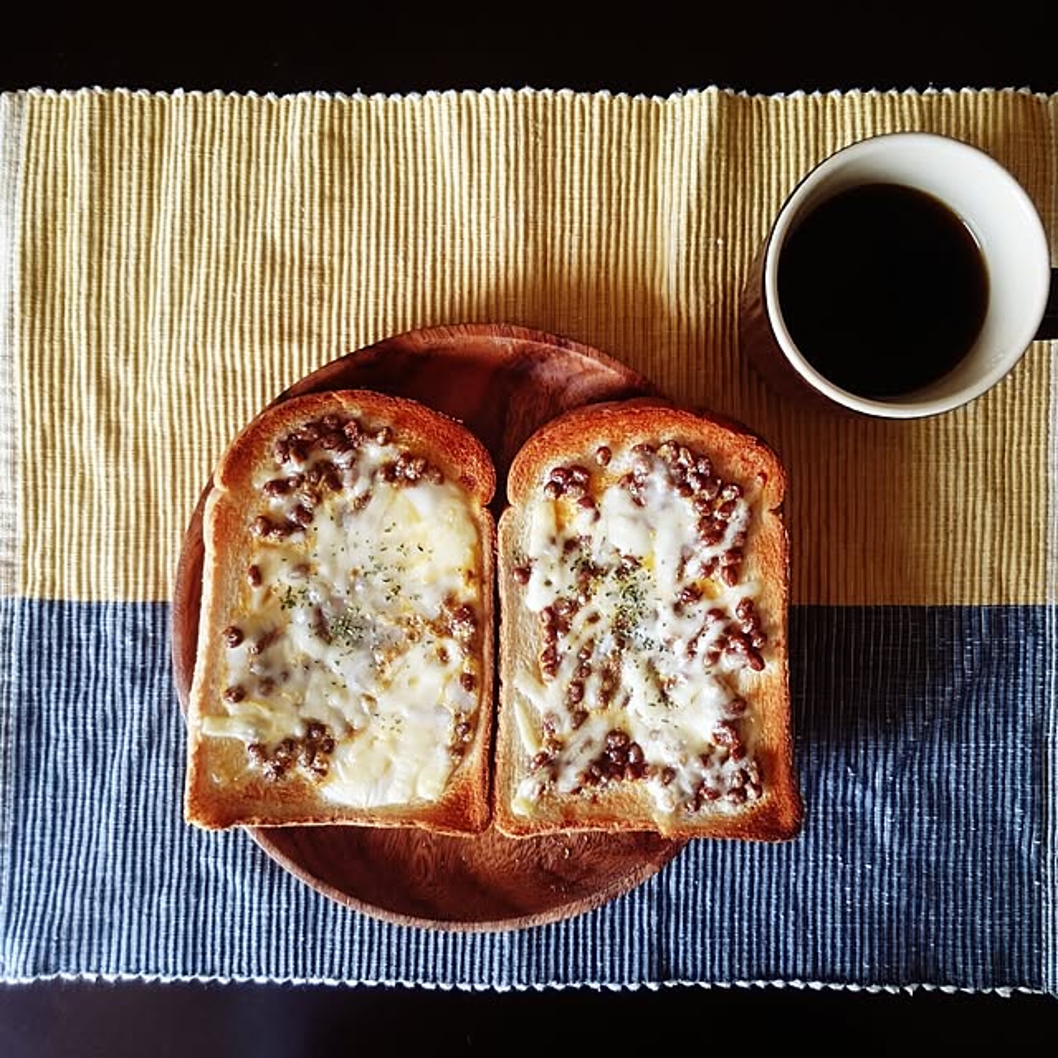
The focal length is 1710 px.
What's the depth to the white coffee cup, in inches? Approximately 21.4 inches.
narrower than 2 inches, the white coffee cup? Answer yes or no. No.
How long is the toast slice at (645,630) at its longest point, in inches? Approximately 5.5 inches.
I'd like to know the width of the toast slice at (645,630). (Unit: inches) Approximately 3.6 inches.
